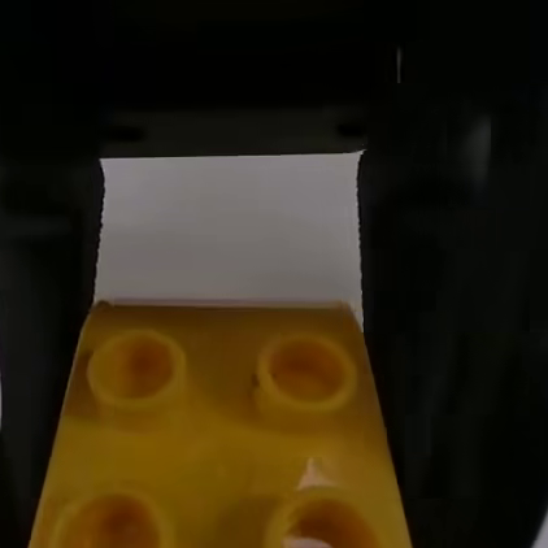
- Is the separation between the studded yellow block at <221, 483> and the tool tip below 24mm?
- No.
